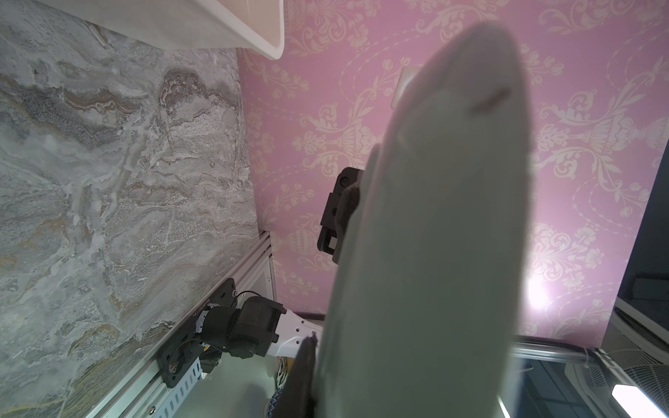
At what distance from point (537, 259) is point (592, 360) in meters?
0.317

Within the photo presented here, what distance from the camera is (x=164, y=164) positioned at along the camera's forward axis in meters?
0.375

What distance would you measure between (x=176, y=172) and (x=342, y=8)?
488 millimetres

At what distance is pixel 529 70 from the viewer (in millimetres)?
542

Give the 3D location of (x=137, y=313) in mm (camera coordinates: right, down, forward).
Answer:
(-274, 135, 337)

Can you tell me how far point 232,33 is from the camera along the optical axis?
25.1 cm

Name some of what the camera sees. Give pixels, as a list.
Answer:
- pale underside (437, 240)

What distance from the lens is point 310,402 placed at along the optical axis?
68mm

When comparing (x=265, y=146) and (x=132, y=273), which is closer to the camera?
(x=132, y=273)

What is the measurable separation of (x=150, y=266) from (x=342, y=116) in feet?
1.627

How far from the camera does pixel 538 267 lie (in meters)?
0.659

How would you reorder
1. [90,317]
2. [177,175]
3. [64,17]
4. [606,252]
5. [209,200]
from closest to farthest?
[64,17]
[90,317]
[177,175]
[209,200]
[606,252]

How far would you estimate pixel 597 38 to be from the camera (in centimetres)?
50.8

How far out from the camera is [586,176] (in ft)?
1.912

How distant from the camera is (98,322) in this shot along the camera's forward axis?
287 millimetres

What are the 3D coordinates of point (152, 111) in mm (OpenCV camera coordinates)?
(-264, -132, 351)

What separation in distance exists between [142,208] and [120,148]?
7.8 cm

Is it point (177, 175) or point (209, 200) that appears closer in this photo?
point (177, 175)
